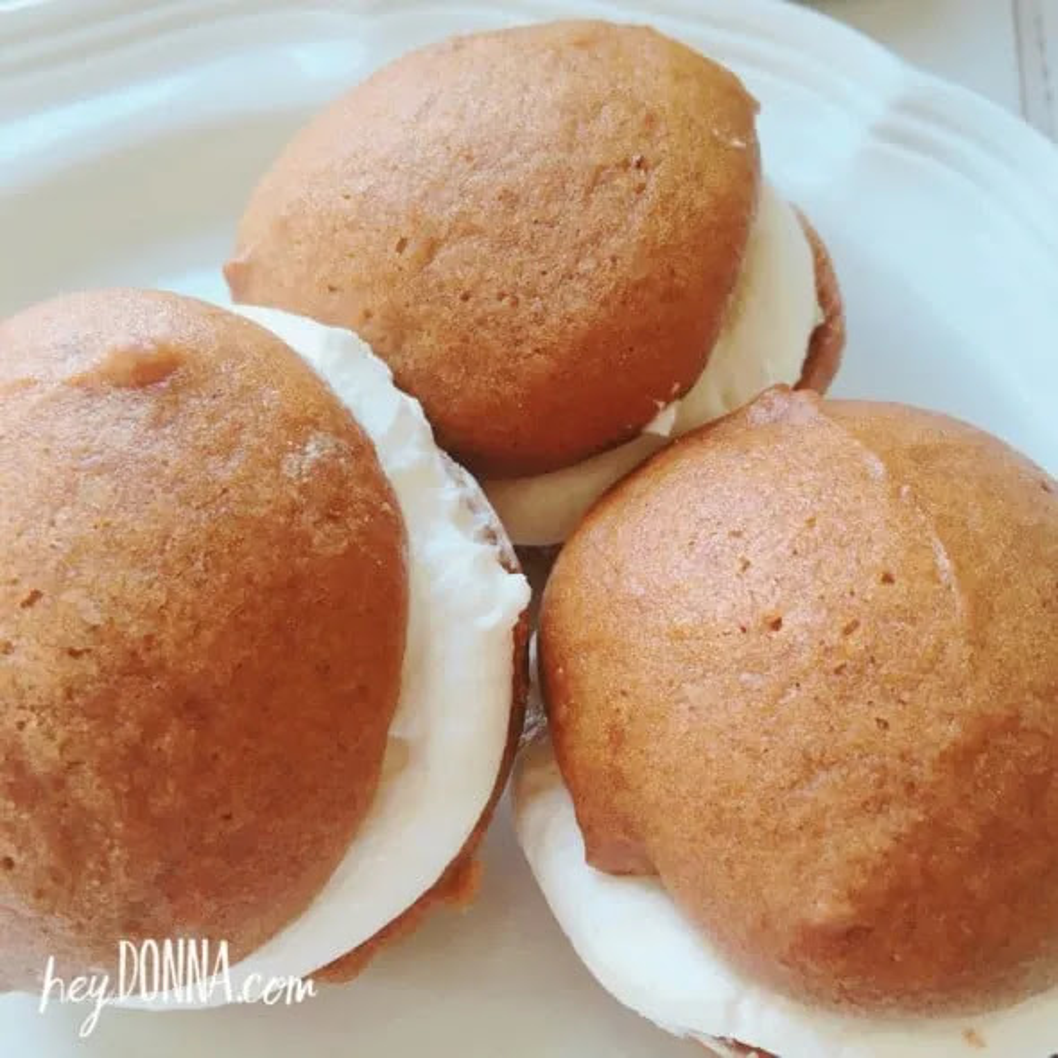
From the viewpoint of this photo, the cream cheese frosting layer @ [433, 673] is 0.221m away.
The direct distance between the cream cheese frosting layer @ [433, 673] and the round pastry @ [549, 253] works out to 0.053m.
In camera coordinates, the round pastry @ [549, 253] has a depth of 0.236m.
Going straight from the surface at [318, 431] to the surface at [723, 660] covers 0.052m.
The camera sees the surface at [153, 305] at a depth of 0.227m.
